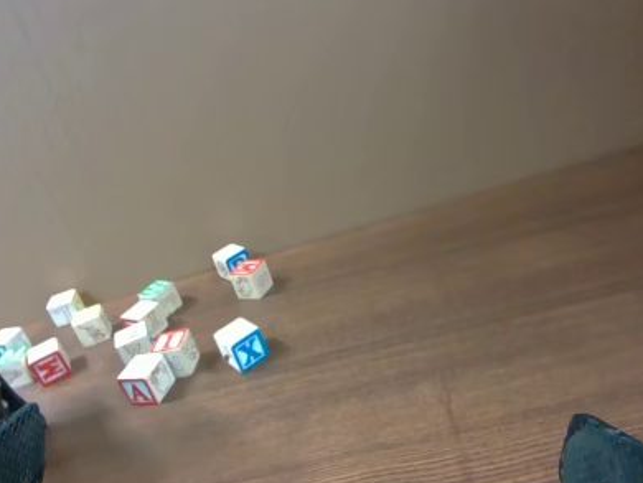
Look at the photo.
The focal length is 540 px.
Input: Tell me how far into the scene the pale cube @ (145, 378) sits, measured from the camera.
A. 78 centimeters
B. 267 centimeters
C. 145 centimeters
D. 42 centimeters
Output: D
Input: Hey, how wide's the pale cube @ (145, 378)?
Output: 4 centimeters
